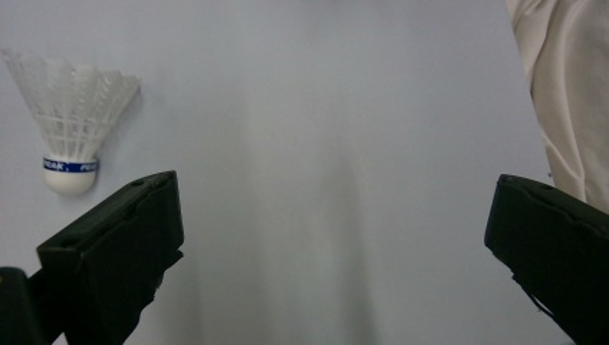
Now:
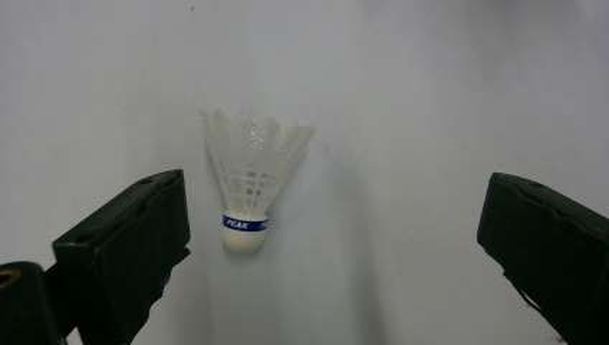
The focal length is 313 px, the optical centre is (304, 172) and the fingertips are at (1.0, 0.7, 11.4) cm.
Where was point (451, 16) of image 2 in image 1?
out of view
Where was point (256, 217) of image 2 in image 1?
[83, 160]
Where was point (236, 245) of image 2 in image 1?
[61, 186]
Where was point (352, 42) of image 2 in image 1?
out of view
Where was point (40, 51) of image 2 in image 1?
out of view
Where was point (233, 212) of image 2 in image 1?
[54, 154]
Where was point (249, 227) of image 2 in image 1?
[74, 169]
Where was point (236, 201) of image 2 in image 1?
[57, 144]
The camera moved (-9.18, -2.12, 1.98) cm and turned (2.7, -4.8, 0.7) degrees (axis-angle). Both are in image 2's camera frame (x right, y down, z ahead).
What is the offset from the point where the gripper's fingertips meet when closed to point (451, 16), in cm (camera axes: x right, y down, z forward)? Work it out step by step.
Match in image 1: out of view, so can't triangulate
Depth ≈ 20.1 cm
Right of the camera = (x − centre x) × depth / focal length = (451 − 304) × 20.1 / 313 = 9.4 cm
Down from the camera = (y − centre y) × depth / focal length = (16 − 172) × 20.1 / 313 = -10.0 cm
Offset = (right, down, depth) − fingertips = (9.4, -10.0, 20.1) − (1.0, 0.7, 11.4) = (8.4, -10.7, 8.7) cm
Would closing now pinch that exact spot? no
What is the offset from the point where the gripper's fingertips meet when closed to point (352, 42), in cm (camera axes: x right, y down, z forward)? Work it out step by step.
Match in image 1: out of view, so can't triangulate
Depth ≈ 20.6 cm
Right of the camera = (x − centre x) × depth / focal length = (352 − 304) × 20.6 / 313 = 3.2 cm
Down from the camera = (y − centre y) × depth / focal length = (42 − 172) × 20.6 / 313 = -8.6 cm
Offset = (right, down, depth) − fingertips = (3.2, -8.6, 20.6) − (1.0, 0.7, 11.4) = (2.2, -9.3, 9.2) cm
Would closing now pinch that exact spot? no
